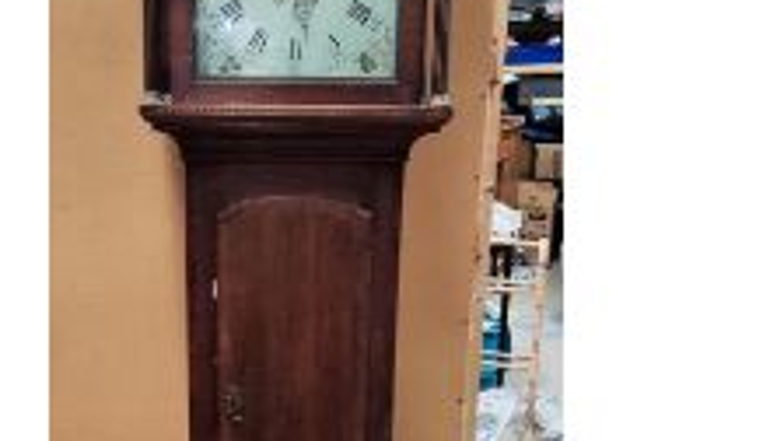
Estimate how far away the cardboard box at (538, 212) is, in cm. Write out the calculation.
Opposite edges: (540, 180), (540, 235)
Real size ≈ 26.3 cm
Size in pixels = 235 - 180 = 55 px
Focal length ≈ 1200 px
Depth = focal length * real size / size in pixels = 1200 * 26.3 / 55 = 573.8 cm
